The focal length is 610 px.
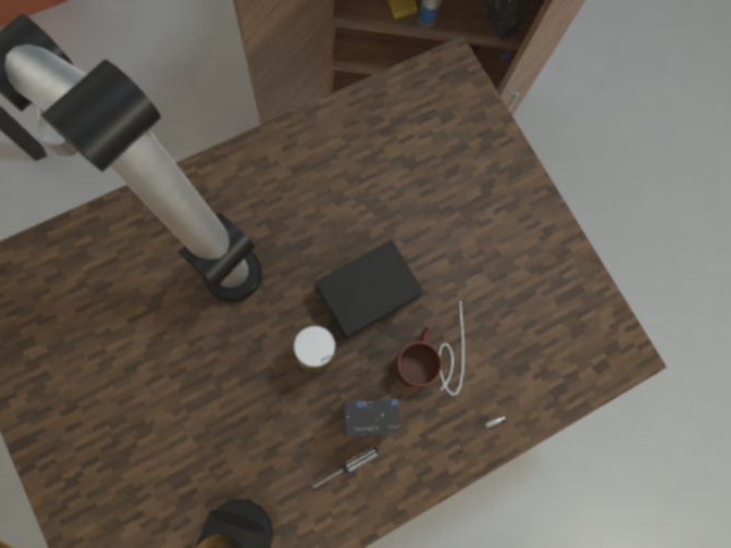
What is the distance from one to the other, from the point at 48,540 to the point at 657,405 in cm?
184.7

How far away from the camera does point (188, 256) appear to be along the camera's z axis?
41.04 inches

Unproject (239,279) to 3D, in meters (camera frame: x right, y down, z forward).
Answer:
(-0.247, 0.012, 1.214)

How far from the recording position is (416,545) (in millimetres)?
1942

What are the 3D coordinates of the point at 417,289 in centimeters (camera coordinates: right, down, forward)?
(10.2, 3.1, 122.0)

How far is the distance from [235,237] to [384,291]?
12.58 inches

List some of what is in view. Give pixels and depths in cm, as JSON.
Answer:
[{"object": "mug", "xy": [418, 363], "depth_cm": 126.1}, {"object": "screwdriver", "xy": [352, 464], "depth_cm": 119.6}, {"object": "jar", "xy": [314, 348], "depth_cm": 111.9}]

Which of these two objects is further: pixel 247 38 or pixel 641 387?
pixel 641 387

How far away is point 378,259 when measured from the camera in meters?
1.228

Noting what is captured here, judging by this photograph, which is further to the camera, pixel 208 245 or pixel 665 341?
pixel 665 341

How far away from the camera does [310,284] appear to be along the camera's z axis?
1288mm

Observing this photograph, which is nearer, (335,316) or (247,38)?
(335,316)

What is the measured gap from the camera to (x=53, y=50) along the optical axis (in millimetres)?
842

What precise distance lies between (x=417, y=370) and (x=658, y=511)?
4.219 ft

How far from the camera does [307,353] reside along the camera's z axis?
1116mm

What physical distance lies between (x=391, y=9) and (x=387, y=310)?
104.3cm

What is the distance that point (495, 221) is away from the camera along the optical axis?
134.5 cm

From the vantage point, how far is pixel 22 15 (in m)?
0.837
